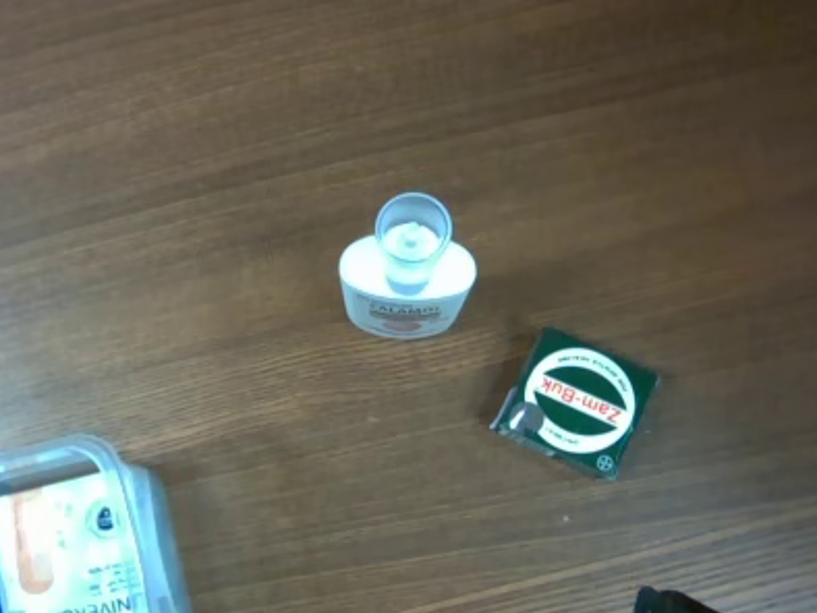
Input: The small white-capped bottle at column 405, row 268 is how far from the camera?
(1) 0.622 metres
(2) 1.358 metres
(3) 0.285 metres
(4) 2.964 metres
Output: (3)
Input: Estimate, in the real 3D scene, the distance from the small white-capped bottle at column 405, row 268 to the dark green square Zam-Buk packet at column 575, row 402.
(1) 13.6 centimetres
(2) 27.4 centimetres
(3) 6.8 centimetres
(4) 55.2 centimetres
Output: (1)
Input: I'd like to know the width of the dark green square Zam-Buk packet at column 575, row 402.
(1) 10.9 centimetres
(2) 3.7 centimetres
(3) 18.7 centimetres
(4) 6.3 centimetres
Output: (4)
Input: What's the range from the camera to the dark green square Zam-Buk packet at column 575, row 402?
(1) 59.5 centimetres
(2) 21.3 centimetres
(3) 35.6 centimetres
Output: (3)
